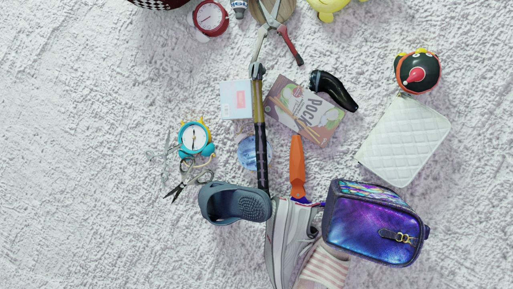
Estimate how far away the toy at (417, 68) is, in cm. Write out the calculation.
Edges: (394, 70), (441, 70)
Real size parallel to the image plane ≈ 10.3 cm
Apparent size = 441 - 394 = 47 px
Focal length ≈ 370 px
Distance from the camera = focal length × real size / apparent size = 370 × 10.3 / 47 = 81.1 cm
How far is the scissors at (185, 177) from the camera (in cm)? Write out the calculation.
Edges: (163, 198), (214, 153)
Real size parallel to the image plane ≈ 17.8 cm
Apparent size = √((214 - 163)² + (198 - 153)²) = 68 px
Distance from the camera = focal length × real size / apparent size = 370 × 17.8 / 68 = 96.9 cm
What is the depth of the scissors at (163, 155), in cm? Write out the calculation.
Edges: (169, 130), (163, 187)
Real size parallel to the image plane ≈ 15.4 cm
Apparent size = √((169 - 163)² + (187 - 130)²) = 57 px
Distance from the camera = focal length × real size / apparent size = 370 × 15.4 / 57 = 100.0 cm
